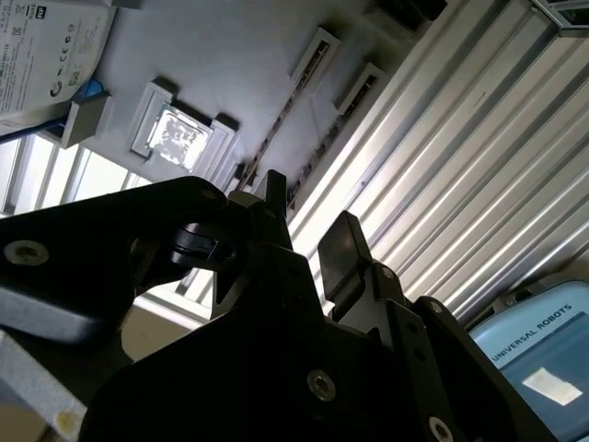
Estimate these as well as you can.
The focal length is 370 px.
- far object point (375, 19) vs point (183, 319): Point (183, 319).
- farther object (point (521, 46) | point (562, 326)): Point (562, 326).
- farther from camera (point (533, 399) vs point (50, 319)): Point (533, 399).
- camera-to-point (234, 150) distance: 10.5 inches.
- point (375, 19) / point (521, 46) distance: 4.0 inches.
